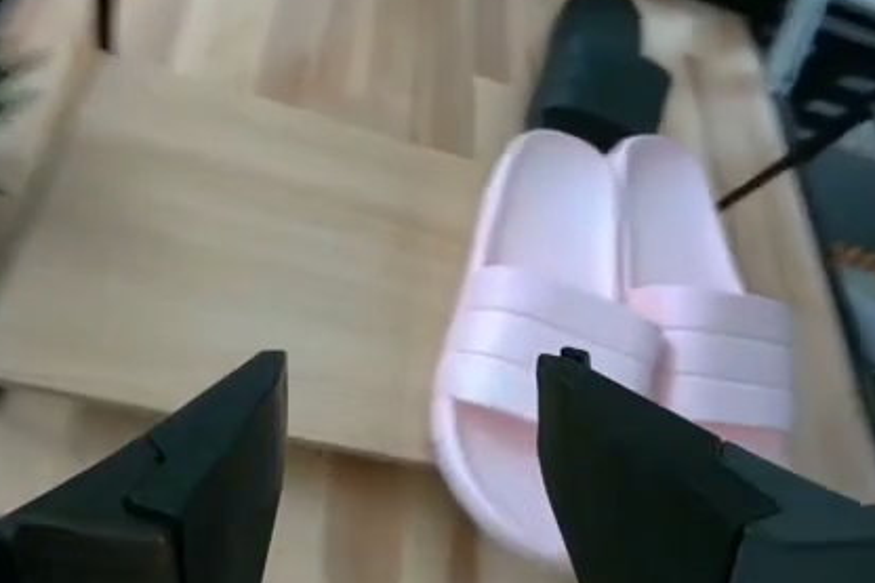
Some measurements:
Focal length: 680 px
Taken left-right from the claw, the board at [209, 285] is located 0.09 m to the left.
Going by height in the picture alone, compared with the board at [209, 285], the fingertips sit lower.
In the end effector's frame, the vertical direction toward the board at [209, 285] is down.
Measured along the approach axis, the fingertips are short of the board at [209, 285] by 0.23 m.
